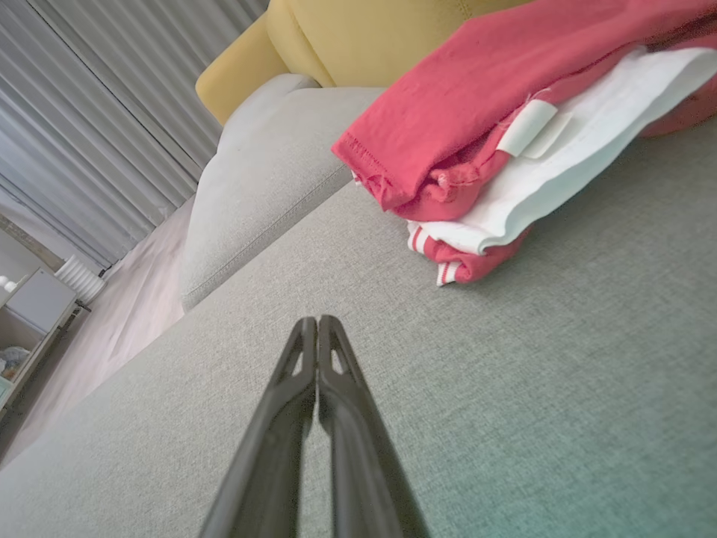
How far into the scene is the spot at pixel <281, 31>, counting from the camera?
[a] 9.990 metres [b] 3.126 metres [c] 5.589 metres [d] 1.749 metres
d
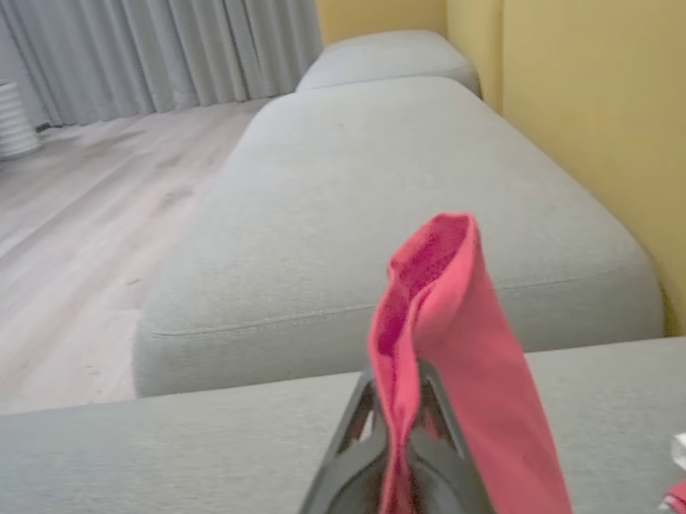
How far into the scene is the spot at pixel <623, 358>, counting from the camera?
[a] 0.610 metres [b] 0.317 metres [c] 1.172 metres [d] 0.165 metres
b
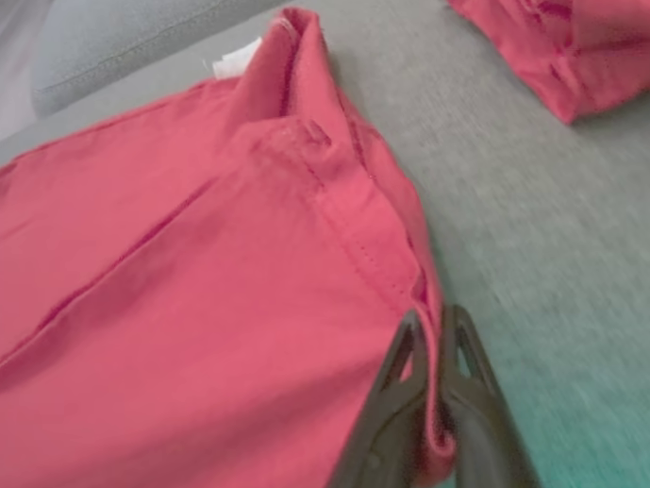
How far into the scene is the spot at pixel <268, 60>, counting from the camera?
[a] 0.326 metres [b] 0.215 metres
b
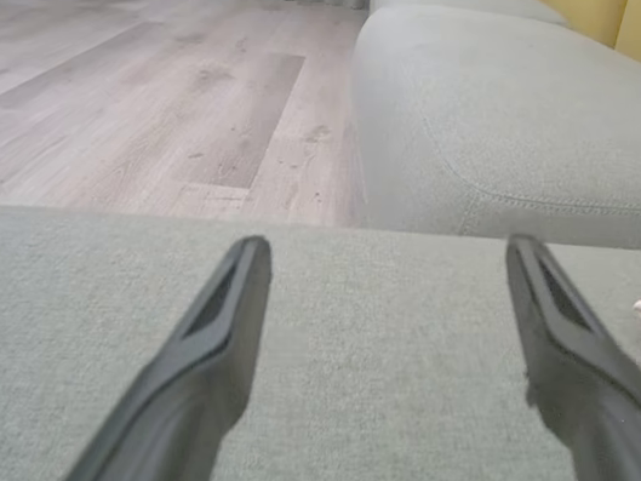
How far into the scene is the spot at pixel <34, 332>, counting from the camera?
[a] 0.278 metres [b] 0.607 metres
a
